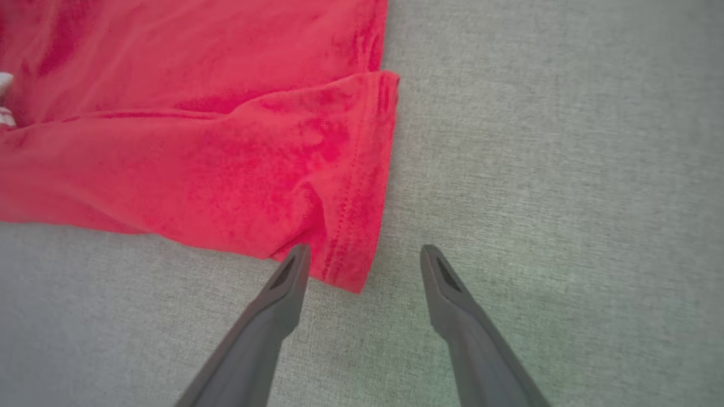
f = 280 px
**Question:** What's the distance to the point at (513, 104) from the camera position? (in cm) Just the number.
**Answer:** 14.2

**Question:** The point at (52, 146): less than 7.2 centimetres from camera? True or false?
**Answer:** False

**Question:** From where this photo was taken, how far away is the point at (500, 158)? (in cm) Just the number.
**Answer:** 13.6

**Question:** What is the distance between the camera and the point at (407, 48)? (in cm) Just the number.
**Answer:** 15.9

**Question:** Please compute the straight-line distance between the point at (513, 104) and the point at (407, 48). (in cm) Just the number.
**Answer:** 6.7

**Question:** Estimate depth: the point at (271, 267). (in cm) Just the number.
**Answer:** 14.1

